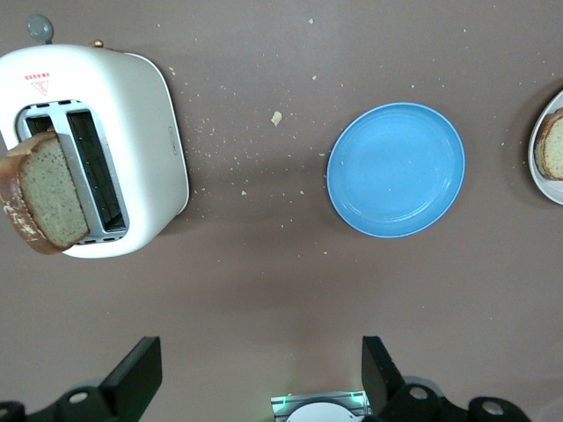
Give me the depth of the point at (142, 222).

Maybe 370 millimetres.

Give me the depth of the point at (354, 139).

Maybe 487 millimetres.

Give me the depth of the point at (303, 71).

Maybe 464 millimetres.

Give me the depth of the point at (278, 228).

Maybe 543 millimetres.

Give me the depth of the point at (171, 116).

Maybe 462 millimetres.

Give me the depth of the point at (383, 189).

Maybe 516 millimetres.

